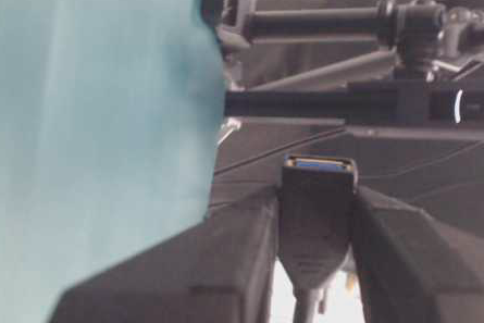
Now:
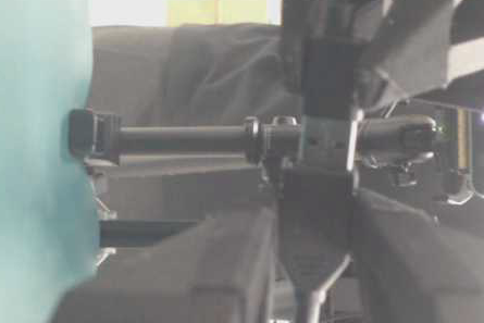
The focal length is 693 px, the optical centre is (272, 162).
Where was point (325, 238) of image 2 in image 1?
moved
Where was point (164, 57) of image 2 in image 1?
[321, 2]
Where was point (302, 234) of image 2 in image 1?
moved
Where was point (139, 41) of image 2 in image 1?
out of view
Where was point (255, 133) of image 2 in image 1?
[388, 12]
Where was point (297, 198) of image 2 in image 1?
moved
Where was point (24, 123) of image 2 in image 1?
out of view
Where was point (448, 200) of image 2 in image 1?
out of view
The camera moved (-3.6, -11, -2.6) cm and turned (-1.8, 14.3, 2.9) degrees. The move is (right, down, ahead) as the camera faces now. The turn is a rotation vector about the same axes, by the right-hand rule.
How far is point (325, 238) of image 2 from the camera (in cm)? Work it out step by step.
Match in image 1: it moved, so can't triangulate
Depth ≈ 16.0 cm
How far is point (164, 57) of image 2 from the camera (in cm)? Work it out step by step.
Match in image 1: (321, 2)
Lens distortion: small
Corrected for the turn = (321, 2) rotated by (1.8, -14.3, -2.9) degrees = (137, -22)
Parallax in y = -22 - 57 = -79 px
Pixels from centre = -22 - 162 = -184 px
Depth = (focal length · move down - pixels from centre · move ahead) / parallax = (693 · (-11) - (-184) · (-2.6)) / (-79) = (-7623 - 478.4) / (-79) = -8101.4 / (-79) = 102.5 cm
